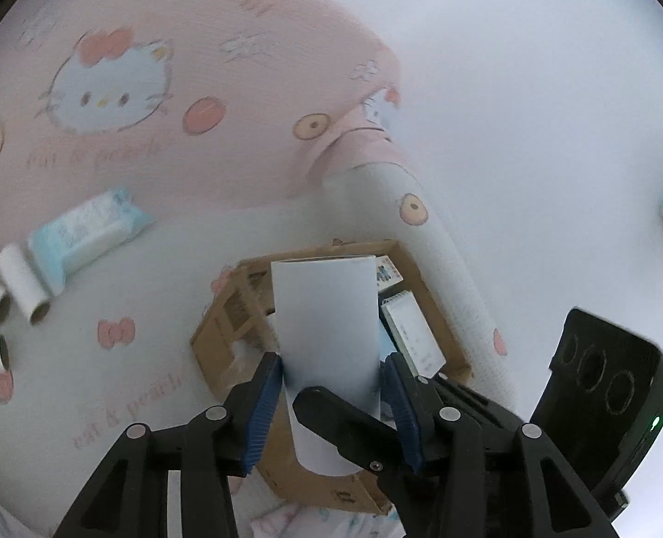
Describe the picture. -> A black robotic gripper holds a white object over an open cardboard box of small items, on a pink and white Hello Kitty cloth.
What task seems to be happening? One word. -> Packing
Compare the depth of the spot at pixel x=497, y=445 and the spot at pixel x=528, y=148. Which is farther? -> It's the spot at pixel x=528, y=148.
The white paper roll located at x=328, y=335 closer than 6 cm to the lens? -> No.
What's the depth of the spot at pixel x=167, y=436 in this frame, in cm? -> Approximately 6.4 cm.
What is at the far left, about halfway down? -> It is a light blue and white soft plastic packet beside some white rolls.
